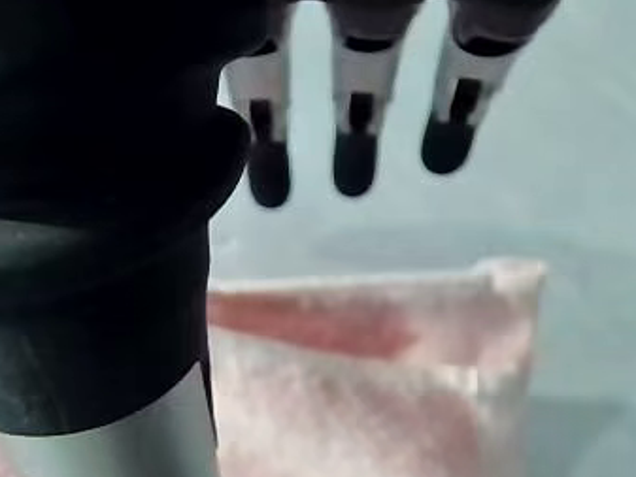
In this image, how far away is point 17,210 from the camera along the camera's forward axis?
5.2 cm

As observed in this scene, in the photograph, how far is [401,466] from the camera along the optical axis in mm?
225

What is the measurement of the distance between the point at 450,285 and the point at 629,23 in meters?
0.17

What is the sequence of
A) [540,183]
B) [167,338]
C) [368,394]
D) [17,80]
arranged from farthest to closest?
1. [540,183]
2. [368,394]
3. [167,338]
4. [17,80]

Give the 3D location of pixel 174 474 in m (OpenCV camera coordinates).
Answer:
(-0.019, 0.031, 0.074)

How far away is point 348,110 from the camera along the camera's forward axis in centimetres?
14.1

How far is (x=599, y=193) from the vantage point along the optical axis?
0.27 meters

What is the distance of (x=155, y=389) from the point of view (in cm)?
6.7

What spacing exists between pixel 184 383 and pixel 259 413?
15.8 centimetres

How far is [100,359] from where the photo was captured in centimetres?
6.1

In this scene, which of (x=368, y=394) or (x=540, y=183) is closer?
(x=368, y=394)

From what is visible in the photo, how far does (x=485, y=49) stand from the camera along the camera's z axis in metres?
0.11

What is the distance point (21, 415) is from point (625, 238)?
273mm

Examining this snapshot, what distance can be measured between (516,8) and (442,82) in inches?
1.71

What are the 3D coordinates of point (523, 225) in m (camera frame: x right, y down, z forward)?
(0.094, -0.006, 0.257)

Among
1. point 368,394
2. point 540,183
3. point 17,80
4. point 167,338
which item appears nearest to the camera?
point 17,80

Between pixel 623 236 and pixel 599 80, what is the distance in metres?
0.08

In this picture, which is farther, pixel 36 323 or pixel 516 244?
pixel 516 244

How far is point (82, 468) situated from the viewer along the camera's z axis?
67 millimetres

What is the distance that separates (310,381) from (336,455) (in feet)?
0.10

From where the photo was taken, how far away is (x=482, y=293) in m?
0.24

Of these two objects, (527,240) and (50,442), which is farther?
(527,240)

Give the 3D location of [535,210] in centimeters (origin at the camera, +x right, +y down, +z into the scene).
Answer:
(10.0, -1.3, 25.9)
